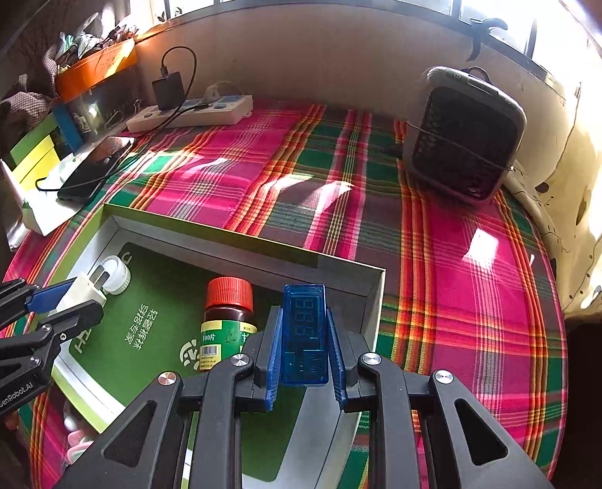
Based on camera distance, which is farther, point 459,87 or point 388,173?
point 388,173

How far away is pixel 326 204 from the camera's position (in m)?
0.208

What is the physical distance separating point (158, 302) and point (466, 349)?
22.5cm

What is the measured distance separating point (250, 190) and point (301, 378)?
17.2 cm

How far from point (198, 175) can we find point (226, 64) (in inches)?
12.02

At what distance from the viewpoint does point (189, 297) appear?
0.495ft

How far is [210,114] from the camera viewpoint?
308mm

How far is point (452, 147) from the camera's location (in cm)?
18.3

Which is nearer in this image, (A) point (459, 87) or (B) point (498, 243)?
(A) point (459, 87)

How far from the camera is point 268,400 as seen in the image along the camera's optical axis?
0.063 m

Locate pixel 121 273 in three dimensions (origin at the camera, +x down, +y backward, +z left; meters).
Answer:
(0.021, -0.145, 0.138)

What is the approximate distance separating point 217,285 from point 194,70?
18.08 inches

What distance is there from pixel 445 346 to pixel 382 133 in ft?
0.956

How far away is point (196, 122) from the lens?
1.050 feet

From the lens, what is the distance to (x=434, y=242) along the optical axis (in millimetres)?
186

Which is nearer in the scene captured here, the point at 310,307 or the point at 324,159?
the point at 310,307

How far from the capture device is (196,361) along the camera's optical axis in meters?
0.125

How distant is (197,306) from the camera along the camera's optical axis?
0.147 m

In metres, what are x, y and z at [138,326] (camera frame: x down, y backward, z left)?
(0.057, -0.135, 0.117)

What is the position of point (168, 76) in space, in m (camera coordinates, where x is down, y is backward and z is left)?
(-0.290, -0.287, 0.225)

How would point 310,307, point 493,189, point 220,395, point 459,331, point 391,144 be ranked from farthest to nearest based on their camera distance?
1. point 391,144
2. point 493,189
3. point 459,331
4. point 310,307
5. point 220,395

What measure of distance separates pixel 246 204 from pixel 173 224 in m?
0.073

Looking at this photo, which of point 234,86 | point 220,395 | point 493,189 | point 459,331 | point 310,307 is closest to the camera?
point 220,395
